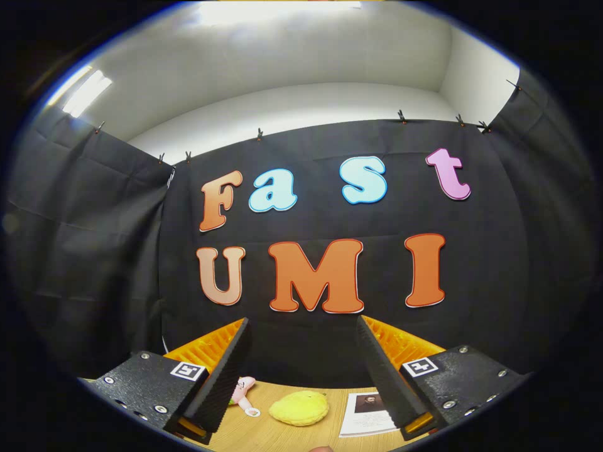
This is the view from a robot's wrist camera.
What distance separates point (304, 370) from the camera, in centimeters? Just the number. 64.5
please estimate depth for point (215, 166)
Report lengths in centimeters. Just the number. 126.4
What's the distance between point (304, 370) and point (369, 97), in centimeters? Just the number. 189.6
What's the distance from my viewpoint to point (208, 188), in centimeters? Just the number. 119.7
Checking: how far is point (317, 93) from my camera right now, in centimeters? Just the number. 130.1
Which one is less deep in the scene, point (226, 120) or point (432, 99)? point (432, 99)
